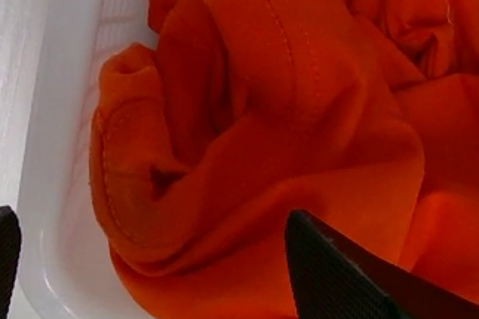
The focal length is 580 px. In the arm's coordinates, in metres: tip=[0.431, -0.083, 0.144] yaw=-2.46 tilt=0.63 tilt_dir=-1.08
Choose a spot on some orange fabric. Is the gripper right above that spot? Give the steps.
Orange fabric: at (372, 67)
Where the gripper would land: (142, 195)
Error right in the image ≈ 0.092 m
Error up in the image ≈ 0.030 m
Image right, in the arm's axes = (cos(yaw), sin(yaw)) = (cos(-2.46), sin(-2.46)) = (-0.777, -0.630)
Image up, in the arm's axes = (-sin(yaw), cos(yaw)) = (0.630, -0.777)
Move = error right × image right + error up × image up = 0.092 × (-0.777, -0.630) + 0.030 × (0.630, -0.777) = (-0.053, -0.081) m
Target = tip + move = (0.431, -0.083) + (-0.053, -0.081) = (0.378, -0.164) m
Distance to move = √((-0.053)² + (-0.081)²) = 0.097 m
Lined up (within 0.02 m)? 0.097 ≥ 0.02, so no
